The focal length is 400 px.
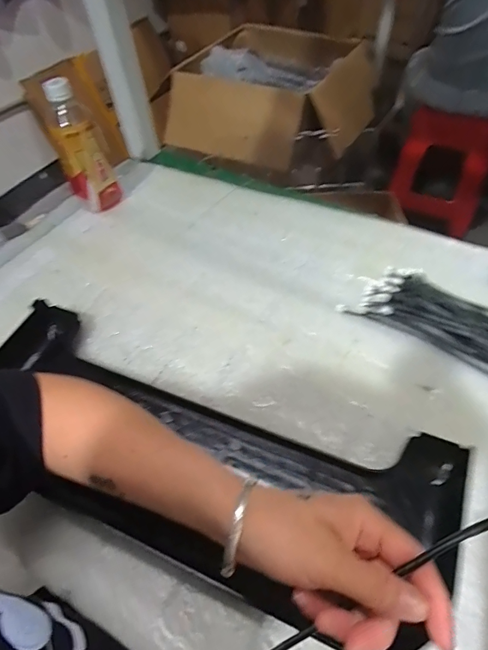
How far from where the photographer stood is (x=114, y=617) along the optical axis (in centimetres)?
32.8

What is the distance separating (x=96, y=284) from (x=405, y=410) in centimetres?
42.6

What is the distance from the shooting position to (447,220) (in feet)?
5.187

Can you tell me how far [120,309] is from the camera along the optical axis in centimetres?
53.2

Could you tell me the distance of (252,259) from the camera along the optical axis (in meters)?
0.555

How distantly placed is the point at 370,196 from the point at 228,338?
83.3 centimetres

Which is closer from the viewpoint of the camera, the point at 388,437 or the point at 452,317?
the point at 388,437

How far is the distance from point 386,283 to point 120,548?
40.7cm

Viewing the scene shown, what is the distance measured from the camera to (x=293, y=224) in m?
0.604

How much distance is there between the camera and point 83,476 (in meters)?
0.294

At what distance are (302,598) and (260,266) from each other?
0.397 meters

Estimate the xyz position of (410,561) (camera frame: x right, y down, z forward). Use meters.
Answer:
(0.091, 0.131, 0.222)

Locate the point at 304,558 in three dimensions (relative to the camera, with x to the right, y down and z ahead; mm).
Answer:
(33, 126, 217)

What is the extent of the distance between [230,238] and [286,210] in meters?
0.113

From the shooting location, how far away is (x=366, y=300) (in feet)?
1.642

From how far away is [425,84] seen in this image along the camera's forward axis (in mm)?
1361

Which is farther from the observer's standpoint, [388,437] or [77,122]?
[77,122]

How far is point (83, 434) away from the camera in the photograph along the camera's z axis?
0.289 meters

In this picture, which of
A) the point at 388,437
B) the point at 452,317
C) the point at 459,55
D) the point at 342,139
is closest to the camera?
the point at 388,437

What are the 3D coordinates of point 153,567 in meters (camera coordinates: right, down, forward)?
(-0.079, 0.214, 0.354)

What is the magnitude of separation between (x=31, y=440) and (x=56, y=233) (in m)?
0.436

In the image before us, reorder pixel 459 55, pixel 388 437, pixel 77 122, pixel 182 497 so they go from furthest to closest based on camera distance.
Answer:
pixel 459 55
pixel 77 122
pixel 388 437
pixel 182 497

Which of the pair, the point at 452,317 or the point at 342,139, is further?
the point at 342,139
